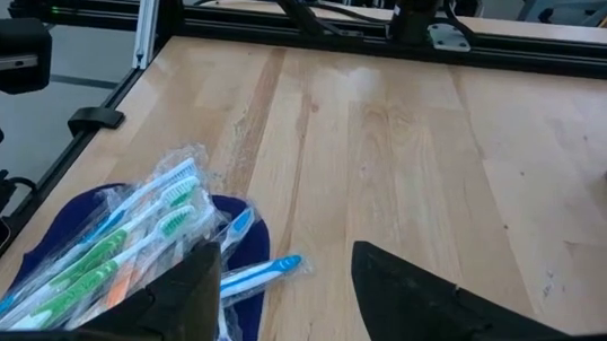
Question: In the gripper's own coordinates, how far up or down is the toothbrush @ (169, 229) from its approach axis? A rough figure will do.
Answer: Down by 6 centimetres

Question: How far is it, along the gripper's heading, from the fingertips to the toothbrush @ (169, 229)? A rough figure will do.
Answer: About 14 centimetres

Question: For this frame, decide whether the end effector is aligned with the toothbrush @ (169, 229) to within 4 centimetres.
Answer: No

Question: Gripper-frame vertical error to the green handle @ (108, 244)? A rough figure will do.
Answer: Down by 7 centimetres

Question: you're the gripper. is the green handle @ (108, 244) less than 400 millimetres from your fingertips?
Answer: Yes

